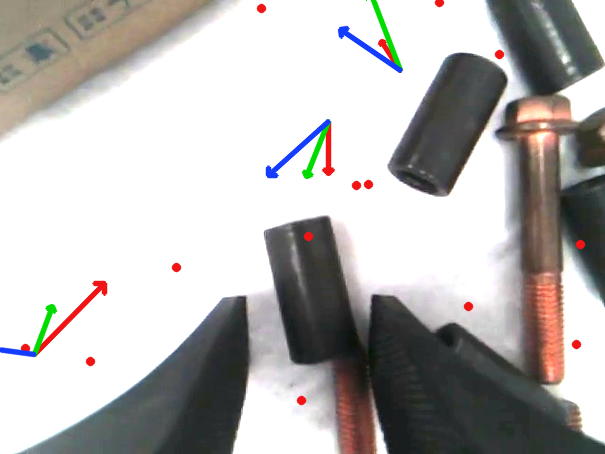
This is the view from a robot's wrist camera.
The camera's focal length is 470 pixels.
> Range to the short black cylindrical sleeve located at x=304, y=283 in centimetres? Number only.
10.6
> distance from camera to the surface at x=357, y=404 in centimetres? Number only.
11.3
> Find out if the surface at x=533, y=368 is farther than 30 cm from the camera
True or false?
false
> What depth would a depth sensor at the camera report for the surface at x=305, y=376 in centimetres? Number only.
11.8
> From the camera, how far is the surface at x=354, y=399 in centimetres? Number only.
11.3
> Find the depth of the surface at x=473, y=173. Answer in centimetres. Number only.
12.3
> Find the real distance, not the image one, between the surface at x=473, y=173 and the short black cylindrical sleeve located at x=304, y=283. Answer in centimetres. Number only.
5.4
